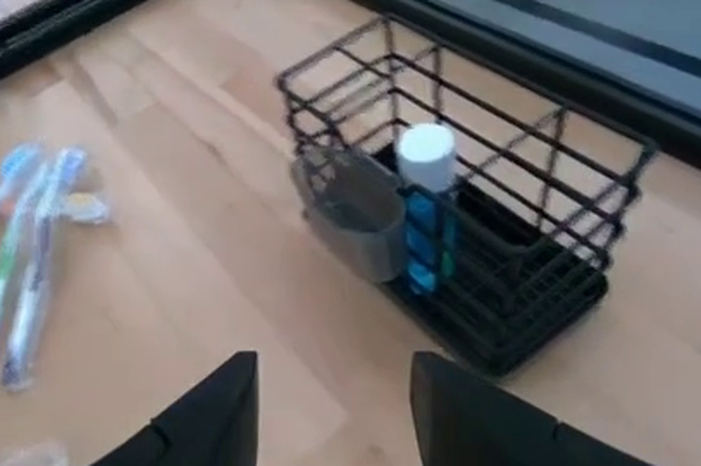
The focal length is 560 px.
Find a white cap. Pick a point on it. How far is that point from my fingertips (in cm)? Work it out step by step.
Where the fingertips would meet: at (342, 375), depth ≈ 10.9 cm
White cap: at (426, 141), depth ≈ 22.3 cm
Forward = object depth - fingertip depth = 22.3 - 10.9 = 11.4 cm
Right of the fingertips ≈ 4.5 cm
Down from the fingertips ≈ -7.4 cm
Straight-line distance = √(forward² + right² + down²) = √(11.4² + 4.5² + (-7.4)²) = 14.3 cm
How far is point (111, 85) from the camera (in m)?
0.491
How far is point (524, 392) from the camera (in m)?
0.258
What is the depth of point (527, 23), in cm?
179.8
